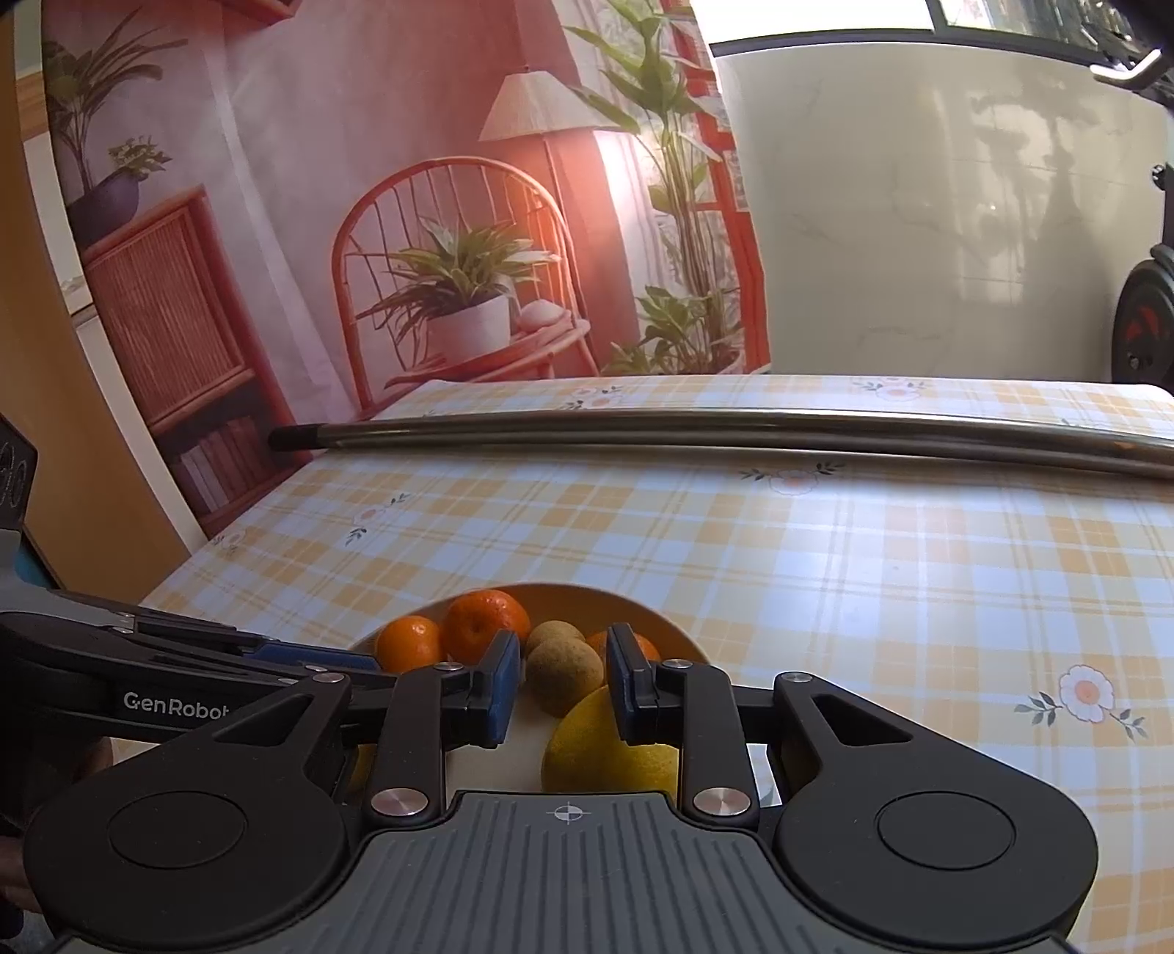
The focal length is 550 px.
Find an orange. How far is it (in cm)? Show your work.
Location: (475, 617)
Opposite edges: (441, 640), (523, 608)
Size in pixels = sqrt((523 - 441)^2 + (640 - 608)^2) = 88 px
True size ≈ 4.0 cm
Distance = focal length * true size / size in pixels = 550 * 4.0 / 88 = 25.0 cm
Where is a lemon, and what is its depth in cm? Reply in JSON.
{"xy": [588, 756], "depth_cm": 12.5}
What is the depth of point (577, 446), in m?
0.432
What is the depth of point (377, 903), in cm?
4.1
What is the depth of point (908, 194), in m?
0.940
